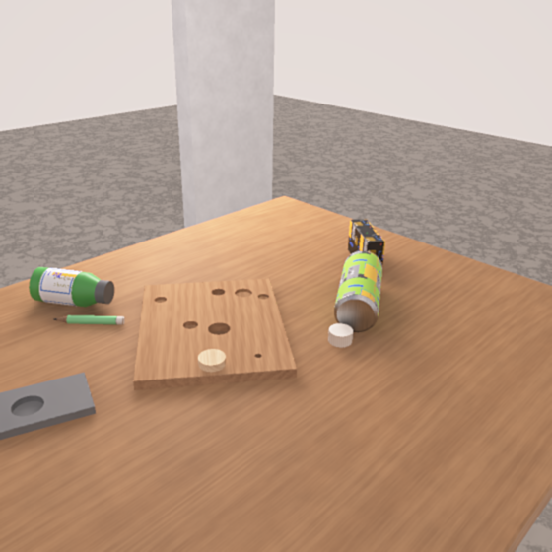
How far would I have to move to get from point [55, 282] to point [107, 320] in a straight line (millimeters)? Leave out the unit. 89
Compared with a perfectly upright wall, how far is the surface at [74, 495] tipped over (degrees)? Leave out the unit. 90
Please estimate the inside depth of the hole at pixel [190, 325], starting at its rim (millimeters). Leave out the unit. 6
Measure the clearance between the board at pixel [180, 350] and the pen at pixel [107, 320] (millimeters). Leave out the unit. 20
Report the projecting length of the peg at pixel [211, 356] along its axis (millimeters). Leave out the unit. 9
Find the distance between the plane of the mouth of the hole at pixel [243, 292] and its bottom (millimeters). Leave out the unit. 5
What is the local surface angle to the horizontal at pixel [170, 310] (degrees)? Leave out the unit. 0
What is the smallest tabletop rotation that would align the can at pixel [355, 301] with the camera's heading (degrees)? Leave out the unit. 11
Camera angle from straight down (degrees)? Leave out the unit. 63
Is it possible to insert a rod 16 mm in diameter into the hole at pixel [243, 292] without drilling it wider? yes
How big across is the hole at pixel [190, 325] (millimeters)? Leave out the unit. 18
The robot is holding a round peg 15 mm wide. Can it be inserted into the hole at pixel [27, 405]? yes
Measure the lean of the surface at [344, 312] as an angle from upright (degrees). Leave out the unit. 0
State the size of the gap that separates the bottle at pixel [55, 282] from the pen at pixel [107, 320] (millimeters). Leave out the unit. 22
